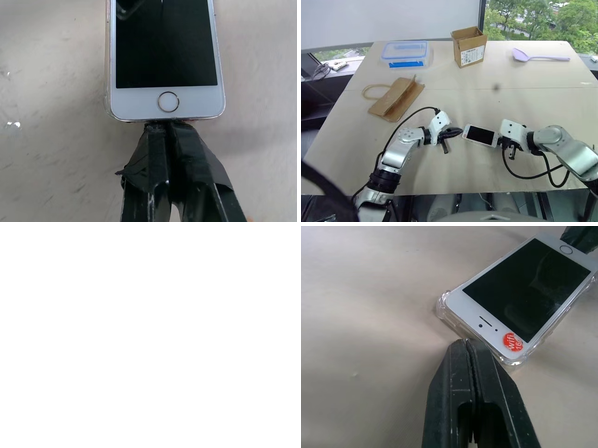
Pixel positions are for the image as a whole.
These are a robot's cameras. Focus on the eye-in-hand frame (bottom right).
From the round red sticker seen at (513, 342), how far is the surface at (565, 348) (cm)? Tell me briefly.
Somewhere around 4.1 cm.
Depth of the round red sticker seen at (513, 342) from the viewer (cm)? Tell me briefly.
Estimated at 10.1 cm.
If you measured from the camera, would the surface at (565, 348) or the surface at (471, 381) be closer? Answer in a sentence.
I'd say the surface at (471, 381).
Is the surface at (497, 275) less than 5.1 cm out from the lens?
no
Let me know whether the surface at (548, 337) is farther from the camera than 30 cm.
no
Quick sanity check: the surface at (412, 235) more than 7 cm out from the camera?
yes
Please tell me the depth of the surface at (547, 238) as seen from the camera. Give it in cm. Tell me briefly.
Depth: 14.7 cm.
how far away is the surface at (500, 264) from the camera in this shot
Give it in cm. Answer in a sentence.
That's 12.9 cm.
